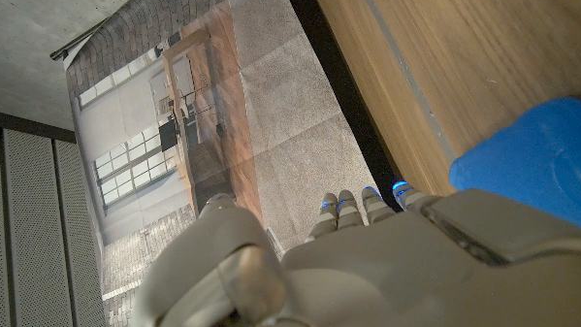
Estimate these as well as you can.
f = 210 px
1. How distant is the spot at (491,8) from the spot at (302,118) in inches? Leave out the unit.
15.6
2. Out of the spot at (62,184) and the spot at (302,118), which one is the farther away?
spot at (62,184)
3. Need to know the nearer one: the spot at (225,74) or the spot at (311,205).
spot at (311,205)
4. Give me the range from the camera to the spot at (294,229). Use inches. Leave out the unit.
19.2
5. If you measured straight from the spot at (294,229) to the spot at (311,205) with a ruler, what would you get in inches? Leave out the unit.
2.6
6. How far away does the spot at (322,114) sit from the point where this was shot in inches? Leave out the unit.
20.4
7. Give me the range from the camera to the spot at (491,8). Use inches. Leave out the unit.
5.8
